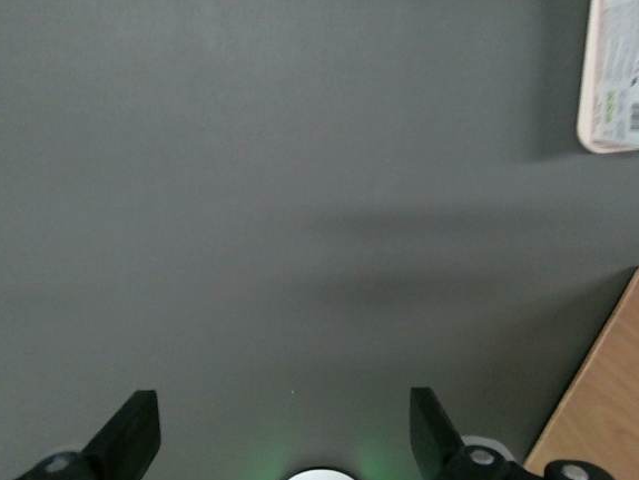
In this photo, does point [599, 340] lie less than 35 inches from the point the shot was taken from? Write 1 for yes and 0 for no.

1

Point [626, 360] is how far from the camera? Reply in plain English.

Around 21.1 inches.

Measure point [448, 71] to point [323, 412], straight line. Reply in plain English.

The distance is about 19.1 inches.

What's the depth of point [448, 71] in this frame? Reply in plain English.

Point [448, 71] sits about 19.3 inches away.

